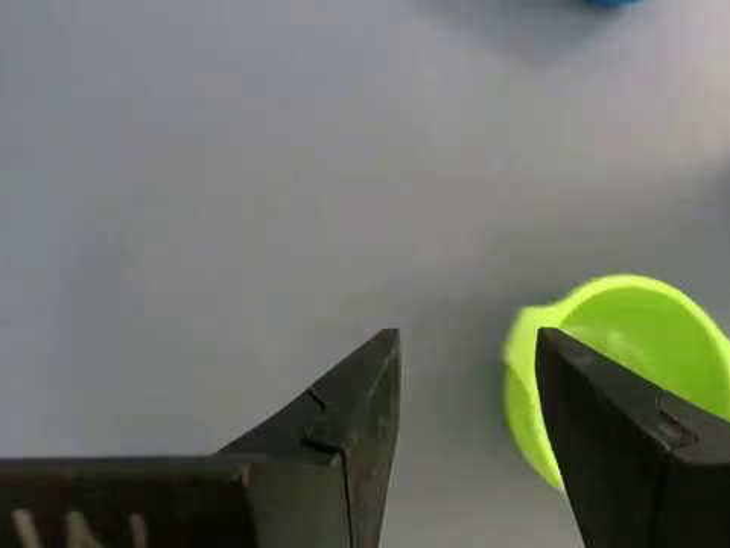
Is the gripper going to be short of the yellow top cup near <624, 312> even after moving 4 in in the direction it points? no
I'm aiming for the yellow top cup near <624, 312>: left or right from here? right
